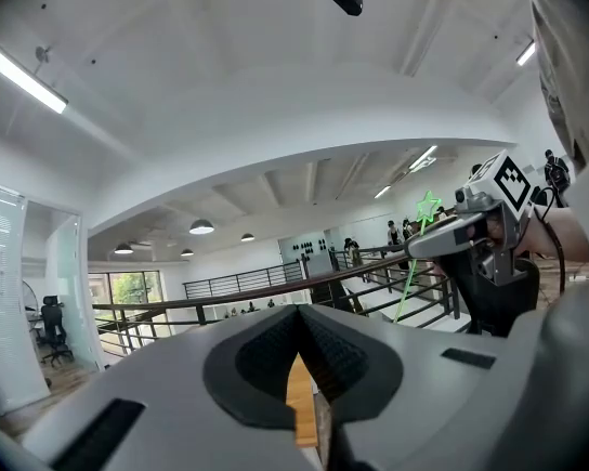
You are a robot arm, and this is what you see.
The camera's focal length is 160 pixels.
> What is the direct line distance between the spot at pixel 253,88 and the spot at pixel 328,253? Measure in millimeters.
6155 millimeters
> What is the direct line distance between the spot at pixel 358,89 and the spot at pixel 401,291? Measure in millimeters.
3248 millimeters
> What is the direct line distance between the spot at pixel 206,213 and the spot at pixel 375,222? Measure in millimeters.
6943 millimeters
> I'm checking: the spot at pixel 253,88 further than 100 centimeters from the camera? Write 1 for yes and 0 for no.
1
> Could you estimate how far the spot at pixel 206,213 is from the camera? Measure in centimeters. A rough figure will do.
572 centimeters
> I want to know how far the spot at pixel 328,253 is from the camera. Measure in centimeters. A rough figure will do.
676 centimeters
